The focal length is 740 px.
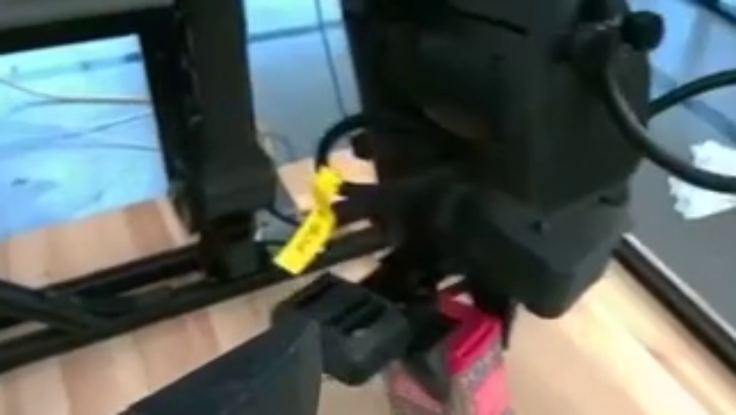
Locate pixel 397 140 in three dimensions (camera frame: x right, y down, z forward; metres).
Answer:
(0.013, -0.027, 0.304)

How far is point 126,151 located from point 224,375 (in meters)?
2.568

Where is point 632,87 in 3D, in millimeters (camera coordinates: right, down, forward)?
(88, -40, 236)

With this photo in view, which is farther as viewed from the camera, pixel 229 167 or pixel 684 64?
pixel 684 64

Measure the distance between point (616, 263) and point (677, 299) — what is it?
0.081 meters

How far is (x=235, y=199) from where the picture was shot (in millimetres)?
652

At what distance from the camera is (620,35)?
0.224 metres

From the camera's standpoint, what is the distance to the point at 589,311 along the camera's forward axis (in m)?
0.715

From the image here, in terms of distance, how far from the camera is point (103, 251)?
2.642 ft

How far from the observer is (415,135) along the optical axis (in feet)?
0.976

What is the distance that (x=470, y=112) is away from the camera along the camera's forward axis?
0.797ft

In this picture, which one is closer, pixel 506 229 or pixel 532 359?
pixel 506 229

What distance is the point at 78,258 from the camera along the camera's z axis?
0.797m

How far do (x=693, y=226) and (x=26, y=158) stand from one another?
6.852ft

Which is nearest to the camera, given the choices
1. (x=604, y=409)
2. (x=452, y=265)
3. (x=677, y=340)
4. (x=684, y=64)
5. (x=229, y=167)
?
(x=452, y=265)

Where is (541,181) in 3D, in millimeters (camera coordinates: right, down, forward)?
(58, -9, 241)

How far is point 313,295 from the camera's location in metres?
0.323

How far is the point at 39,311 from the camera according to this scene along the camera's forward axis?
0.667m

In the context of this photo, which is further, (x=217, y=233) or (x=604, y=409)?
(x=217, y=233)

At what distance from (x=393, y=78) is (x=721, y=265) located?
1907 millimetres

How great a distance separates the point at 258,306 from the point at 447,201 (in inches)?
18.40

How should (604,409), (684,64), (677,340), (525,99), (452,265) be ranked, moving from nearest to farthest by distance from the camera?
(525,99), (452,265), (604,409), (677,340), (684,64)

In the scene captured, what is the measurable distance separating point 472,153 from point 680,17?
3410 mm
